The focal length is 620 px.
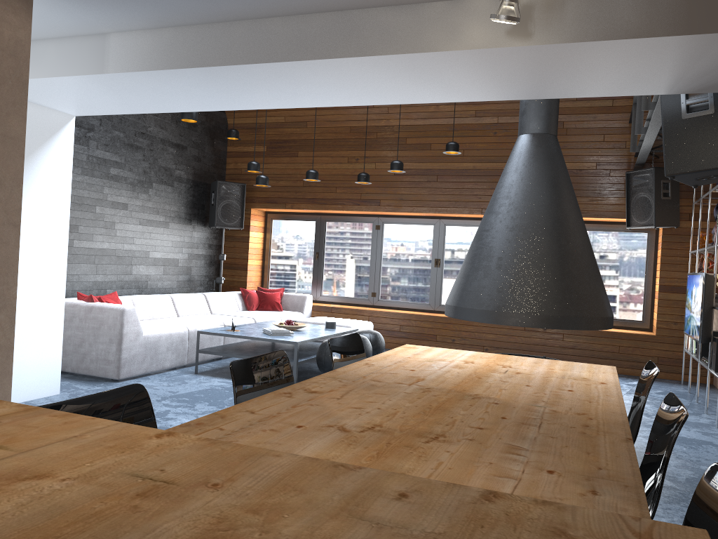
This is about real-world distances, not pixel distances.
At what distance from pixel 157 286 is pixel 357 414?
23.4 feet

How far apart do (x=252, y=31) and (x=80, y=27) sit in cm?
110

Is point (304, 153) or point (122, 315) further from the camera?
point (304, 153)

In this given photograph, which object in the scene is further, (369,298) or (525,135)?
(369,298)

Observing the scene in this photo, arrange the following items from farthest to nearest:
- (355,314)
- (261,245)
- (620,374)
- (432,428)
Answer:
(261,245), (355,314), (620,374), (432,428)

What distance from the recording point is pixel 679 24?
2.64 meters

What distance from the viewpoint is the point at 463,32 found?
2970 millimetres

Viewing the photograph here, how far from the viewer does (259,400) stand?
6.80ft

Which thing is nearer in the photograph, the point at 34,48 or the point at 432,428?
the point at 432,428

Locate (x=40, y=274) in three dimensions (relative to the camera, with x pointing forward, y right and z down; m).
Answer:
(4.78, -2.45, 0.05)

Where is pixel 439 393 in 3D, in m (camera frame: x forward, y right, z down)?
(2.37, 0.31, 0.48)

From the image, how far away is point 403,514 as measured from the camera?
2.24 feet

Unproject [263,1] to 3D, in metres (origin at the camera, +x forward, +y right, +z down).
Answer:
(3.14, -0.48, -1.35)

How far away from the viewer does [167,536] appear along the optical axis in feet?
1.96

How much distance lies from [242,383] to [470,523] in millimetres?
1660

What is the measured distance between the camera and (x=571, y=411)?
7.18 ft

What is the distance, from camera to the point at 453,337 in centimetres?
858

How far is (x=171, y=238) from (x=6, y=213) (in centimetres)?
575

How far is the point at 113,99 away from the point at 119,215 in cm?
368

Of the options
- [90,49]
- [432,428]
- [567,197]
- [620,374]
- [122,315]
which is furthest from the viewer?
[620,374]

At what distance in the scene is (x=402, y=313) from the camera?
8846 mm

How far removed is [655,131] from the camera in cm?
572

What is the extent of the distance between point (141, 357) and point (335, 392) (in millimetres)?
4077
